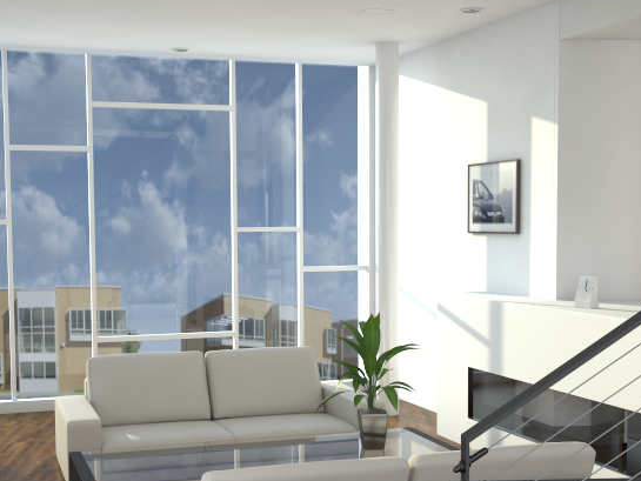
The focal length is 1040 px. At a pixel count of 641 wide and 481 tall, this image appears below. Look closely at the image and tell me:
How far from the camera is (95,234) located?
7136 millimetres

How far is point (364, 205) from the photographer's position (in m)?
7.82

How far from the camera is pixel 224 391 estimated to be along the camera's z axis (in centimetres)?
556

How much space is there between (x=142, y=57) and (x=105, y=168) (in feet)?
2.67

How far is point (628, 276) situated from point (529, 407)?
93 centimetres

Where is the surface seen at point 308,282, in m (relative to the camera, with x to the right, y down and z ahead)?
(-0.09, 0.31, 7.68)

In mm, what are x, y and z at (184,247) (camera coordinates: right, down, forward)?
(-963, 51, 7351)

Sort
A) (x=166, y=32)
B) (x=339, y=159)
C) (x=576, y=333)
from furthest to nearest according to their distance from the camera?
1. (x=339, y=159)
2. (x=166, y=32)
3. (x=576, y=333)

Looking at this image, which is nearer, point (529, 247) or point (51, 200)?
point (529, 247)

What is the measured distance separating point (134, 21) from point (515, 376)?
9.49 ft

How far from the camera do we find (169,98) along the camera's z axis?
7300 mm

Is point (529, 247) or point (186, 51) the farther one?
point (186, 51)

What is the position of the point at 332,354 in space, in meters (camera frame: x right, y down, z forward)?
(0.09, 0.85, 7.75)

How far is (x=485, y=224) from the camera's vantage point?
620cm

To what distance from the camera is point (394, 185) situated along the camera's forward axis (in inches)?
265

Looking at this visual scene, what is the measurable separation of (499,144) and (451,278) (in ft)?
3.29

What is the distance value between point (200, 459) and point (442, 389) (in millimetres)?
2170

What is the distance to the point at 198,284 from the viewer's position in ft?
24.2

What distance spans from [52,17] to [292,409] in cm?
253

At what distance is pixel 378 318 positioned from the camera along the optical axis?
4.46m

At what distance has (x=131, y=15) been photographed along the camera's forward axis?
5.80 meters

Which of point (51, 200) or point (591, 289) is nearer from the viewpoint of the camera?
point (591, 289)

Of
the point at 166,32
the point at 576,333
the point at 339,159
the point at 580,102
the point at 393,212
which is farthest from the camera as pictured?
the point at 339,159
